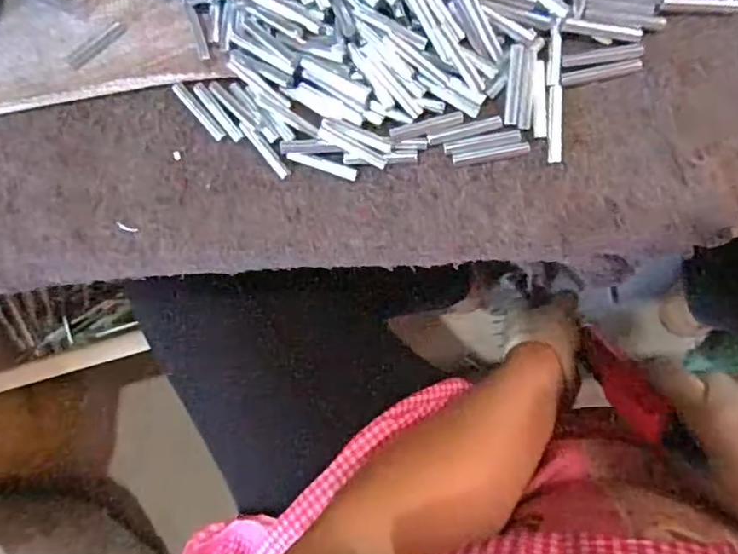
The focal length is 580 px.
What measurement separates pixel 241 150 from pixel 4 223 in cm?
11.0

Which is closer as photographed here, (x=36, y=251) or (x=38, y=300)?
(x=36, y=251)

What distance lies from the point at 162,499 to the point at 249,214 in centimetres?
89.4

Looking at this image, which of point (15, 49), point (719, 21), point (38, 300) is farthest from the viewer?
point (38, 300)

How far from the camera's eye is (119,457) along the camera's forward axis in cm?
90.1

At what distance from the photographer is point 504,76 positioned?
20.5 centimetres

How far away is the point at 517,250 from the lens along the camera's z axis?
0.216m

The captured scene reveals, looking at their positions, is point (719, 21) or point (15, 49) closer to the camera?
point (719, 21)

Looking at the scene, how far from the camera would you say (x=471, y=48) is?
201mm

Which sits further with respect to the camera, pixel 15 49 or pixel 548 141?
pixel 15 49

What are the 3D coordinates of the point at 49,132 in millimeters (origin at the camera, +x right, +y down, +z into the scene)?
(-133, -60, 236)

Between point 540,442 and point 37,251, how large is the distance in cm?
33.1

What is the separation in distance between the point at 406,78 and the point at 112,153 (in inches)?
4.83

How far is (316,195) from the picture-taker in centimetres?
22.2

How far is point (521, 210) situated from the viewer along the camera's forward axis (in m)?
0.212

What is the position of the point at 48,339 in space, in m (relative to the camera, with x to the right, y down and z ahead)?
(-0.384, 0.073, 0.696)

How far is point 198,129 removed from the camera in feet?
0.736

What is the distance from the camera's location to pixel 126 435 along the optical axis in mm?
913

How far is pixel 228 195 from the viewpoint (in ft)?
0.746

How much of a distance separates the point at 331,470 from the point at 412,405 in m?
0.070

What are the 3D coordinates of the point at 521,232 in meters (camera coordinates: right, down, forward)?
(0.057, -0.017, 0.214)

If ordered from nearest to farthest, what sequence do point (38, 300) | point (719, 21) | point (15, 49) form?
point (719, 21)
point (15, 49)
point (38, 300)

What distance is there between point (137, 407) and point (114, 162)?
0.791m
